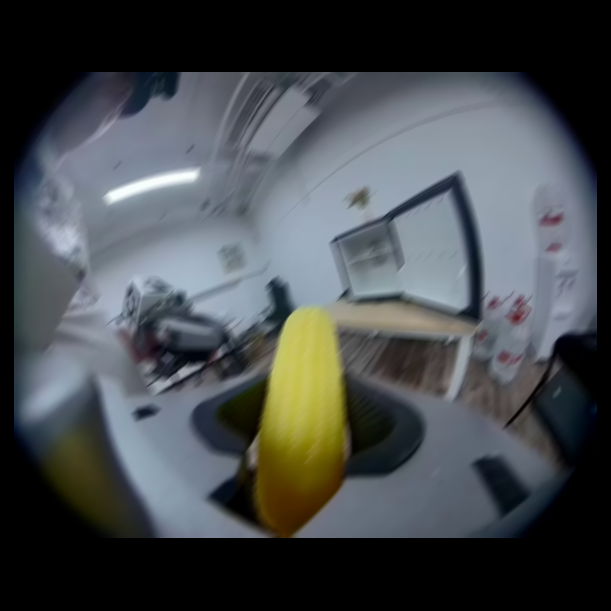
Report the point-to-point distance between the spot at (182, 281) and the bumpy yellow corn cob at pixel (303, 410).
3.11 m
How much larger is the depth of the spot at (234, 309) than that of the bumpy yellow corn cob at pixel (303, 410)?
2.63 m
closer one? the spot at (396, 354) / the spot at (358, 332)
The spot at (396, 354)
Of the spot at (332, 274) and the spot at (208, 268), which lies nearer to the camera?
The spot at (332, 274)
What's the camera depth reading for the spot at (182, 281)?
2.07 m
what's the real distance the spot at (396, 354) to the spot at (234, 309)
2.89 m
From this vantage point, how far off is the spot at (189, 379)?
2.02 m
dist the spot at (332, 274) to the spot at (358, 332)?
0.93 m
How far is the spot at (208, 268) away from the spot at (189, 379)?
2.22 m
